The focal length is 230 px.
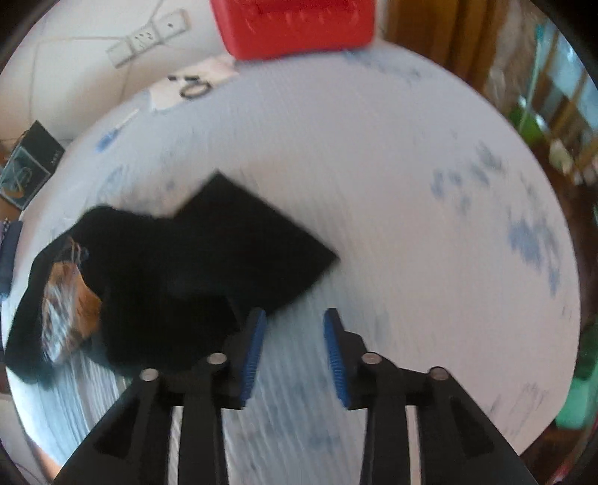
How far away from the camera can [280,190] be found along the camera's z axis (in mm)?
221

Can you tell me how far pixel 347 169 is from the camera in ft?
0.733

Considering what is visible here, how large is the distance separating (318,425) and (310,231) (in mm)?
167

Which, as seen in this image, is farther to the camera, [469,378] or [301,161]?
[301,161]

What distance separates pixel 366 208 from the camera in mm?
205

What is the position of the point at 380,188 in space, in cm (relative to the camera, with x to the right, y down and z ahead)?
(8.5, -6.3, 21.2)

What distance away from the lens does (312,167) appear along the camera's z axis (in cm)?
22.8

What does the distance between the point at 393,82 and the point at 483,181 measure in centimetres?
22.6

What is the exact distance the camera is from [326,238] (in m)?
0.199

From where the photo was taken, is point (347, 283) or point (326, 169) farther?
point (326, 169)

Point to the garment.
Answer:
(194,276)

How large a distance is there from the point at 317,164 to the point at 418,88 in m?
0.273

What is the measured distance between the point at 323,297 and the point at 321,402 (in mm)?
86

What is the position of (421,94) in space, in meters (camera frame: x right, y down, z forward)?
(0.211, -0.263, 0.272)

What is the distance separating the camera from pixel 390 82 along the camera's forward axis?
286 mm

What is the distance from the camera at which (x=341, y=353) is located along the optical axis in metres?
0.086

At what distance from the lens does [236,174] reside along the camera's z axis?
0.767ft

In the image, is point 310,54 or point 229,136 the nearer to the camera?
point 229,136
